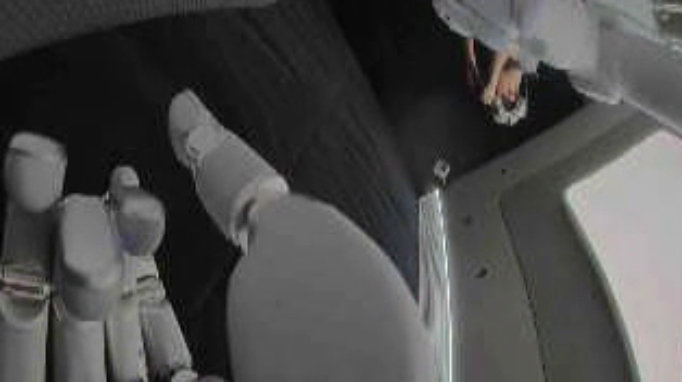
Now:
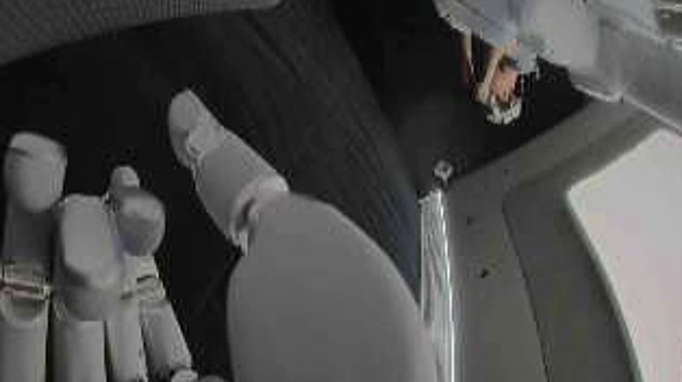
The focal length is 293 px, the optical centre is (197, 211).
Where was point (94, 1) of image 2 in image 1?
out of view
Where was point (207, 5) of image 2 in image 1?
[205, 2]
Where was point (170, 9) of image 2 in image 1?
[168, 6]
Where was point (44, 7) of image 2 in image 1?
[40, 3]
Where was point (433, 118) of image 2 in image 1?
[432, 117]
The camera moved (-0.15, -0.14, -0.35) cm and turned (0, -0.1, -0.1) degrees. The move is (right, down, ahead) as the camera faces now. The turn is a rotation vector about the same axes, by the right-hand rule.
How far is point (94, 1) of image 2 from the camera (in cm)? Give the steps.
Match in image 1: out of view, so can't triangulate
Estimated depth ≈ 24.9 cm
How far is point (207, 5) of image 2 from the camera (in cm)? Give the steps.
Match in image 1: (205, 2)
Lens distortion: too large to triangulate
Estimated depth ≈ 44.8 cm
